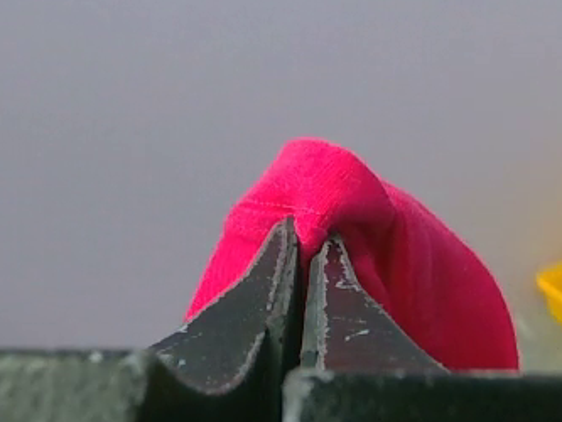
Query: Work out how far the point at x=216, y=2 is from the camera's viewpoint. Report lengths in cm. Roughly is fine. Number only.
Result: 63
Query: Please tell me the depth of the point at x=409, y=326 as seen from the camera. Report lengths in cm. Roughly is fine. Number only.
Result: 15
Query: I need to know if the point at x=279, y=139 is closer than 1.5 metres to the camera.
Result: yes
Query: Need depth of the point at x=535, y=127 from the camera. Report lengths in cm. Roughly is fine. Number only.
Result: 84
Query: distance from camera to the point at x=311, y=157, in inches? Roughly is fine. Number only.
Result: 6
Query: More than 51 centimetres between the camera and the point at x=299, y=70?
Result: yes
